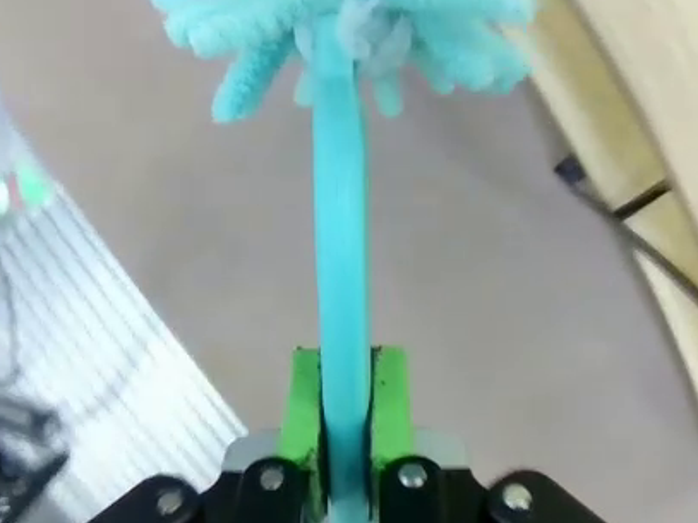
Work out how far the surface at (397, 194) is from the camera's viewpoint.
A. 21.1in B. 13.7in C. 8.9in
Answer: A
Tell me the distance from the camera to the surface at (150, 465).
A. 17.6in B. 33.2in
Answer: B
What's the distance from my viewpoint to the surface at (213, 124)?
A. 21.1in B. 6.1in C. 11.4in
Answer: A
